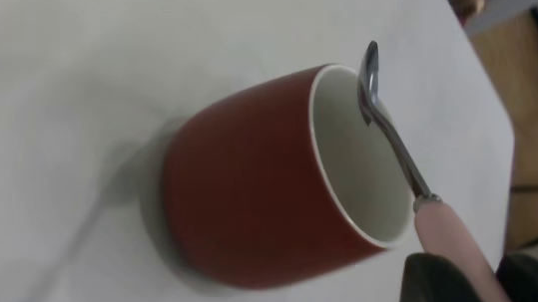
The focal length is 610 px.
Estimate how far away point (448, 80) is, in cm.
64.5
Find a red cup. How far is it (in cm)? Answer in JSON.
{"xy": [283, 190], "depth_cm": 23.3}
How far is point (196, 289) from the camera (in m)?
0.279
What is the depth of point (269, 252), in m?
0.252
